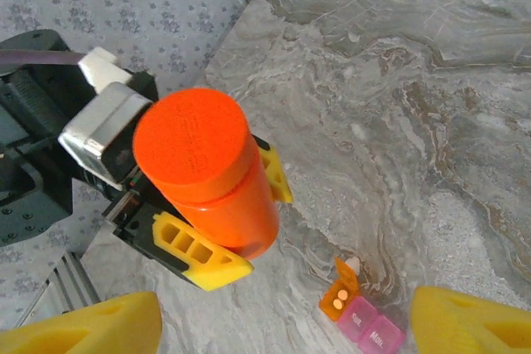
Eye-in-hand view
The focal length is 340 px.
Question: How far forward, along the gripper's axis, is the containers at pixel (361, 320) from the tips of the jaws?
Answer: around 174 mm

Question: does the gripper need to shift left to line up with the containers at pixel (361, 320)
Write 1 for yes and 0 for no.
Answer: 0

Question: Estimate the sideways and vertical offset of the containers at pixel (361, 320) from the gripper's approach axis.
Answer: right 78 mm and down 201 mm

